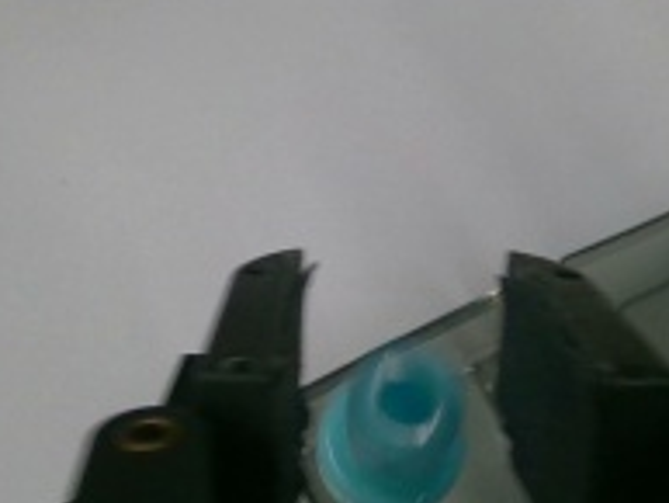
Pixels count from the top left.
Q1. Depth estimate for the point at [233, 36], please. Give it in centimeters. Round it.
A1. 26 cm

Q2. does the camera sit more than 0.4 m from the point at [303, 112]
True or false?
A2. false

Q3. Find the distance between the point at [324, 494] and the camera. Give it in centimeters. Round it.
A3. 19 cm

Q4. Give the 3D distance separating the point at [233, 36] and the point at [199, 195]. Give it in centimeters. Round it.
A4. 6 cm

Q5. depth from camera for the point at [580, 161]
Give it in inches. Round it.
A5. 9 in

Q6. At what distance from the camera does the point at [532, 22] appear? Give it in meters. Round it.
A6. 0.25 m

